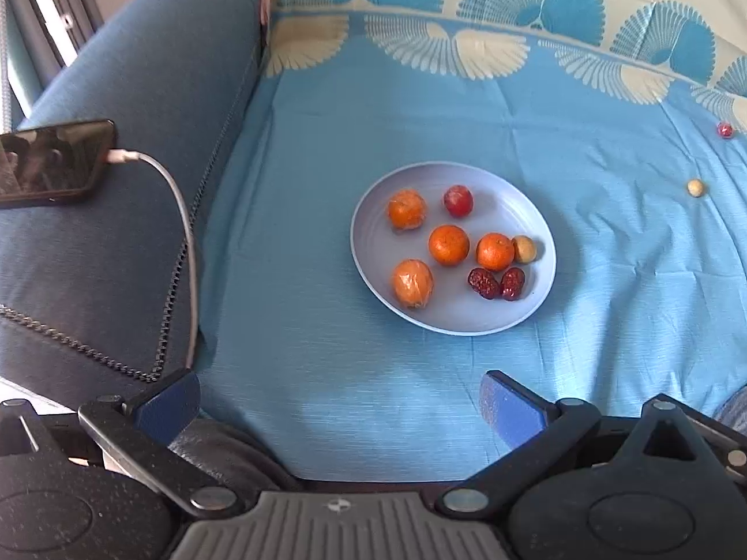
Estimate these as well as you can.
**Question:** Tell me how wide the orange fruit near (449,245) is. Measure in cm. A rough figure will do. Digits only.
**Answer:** 4

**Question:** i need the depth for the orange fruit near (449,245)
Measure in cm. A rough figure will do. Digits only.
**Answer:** 37

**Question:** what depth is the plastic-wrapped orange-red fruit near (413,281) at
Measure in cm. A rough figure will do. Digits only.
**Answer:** 35

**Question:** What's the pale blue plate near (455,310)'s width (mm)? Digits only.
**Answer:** 195

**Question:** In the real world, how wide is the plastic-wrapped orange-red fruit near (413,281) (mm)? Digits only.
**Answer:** 36

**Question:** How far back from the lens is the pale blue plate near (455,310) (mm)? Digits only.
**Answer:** 366

